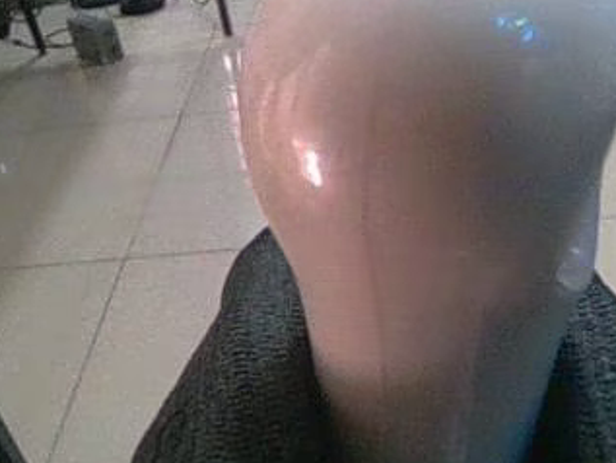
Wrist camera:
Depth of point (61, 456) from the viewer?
It's roughly 98.9 cm from the lens.

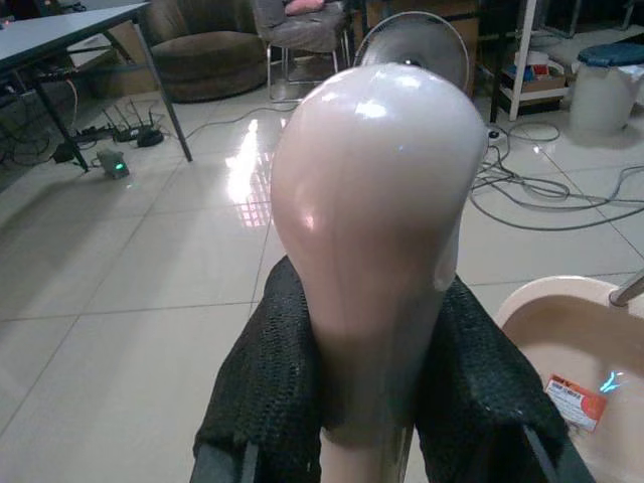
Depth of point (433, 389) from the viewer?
It's roughly 6.4 cm from the lens.

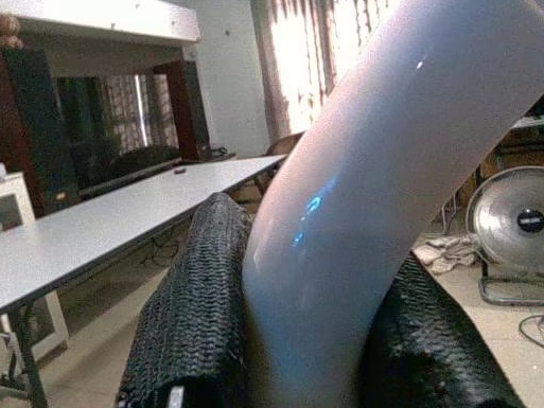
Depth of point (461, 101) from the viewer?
It's roughly 6.3 cm from the lens.

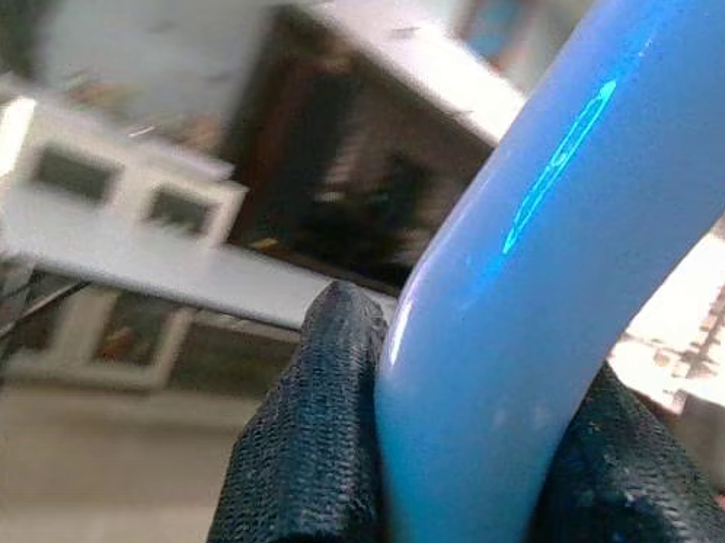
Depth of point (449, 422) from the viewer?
It's roughly 6.3 cm from the lens.

